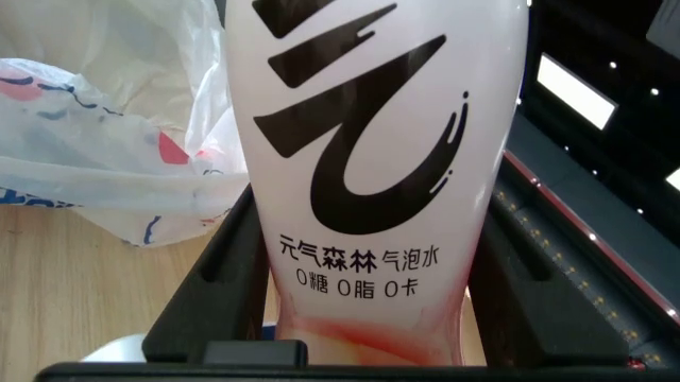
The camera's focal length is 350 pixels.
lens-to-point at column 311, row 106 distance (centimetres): 6
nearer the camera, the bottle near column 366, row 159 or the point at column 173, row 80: bottle near column 366, row 159
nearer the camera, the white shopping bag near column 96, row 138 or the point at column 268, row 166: point at column 268, row 166
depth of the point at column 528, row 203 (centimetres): 190
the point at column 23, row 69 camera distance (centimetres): 13
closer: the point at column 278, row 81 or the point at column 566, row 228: point at column 278, row 81
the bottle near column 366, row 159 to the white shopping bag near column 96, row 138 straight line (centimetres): 15
